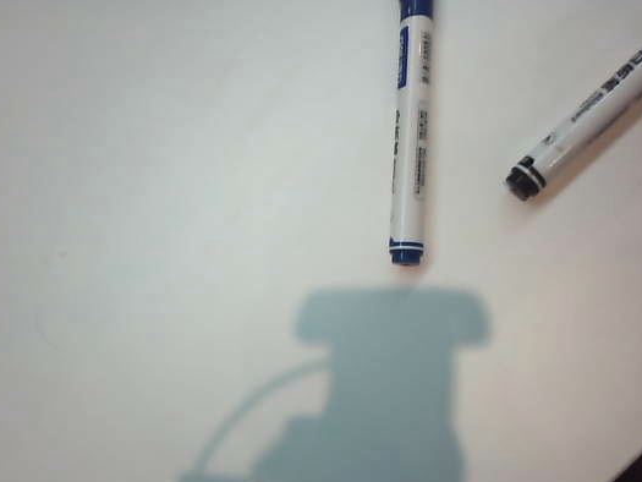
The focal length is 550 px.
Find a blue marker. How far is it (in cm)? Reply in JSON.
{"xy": [409, 189], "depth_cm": 25.1}
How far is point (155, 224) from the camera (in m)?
0.305
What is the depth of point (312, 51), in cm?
28.4
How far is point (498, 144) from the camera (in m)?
0.251
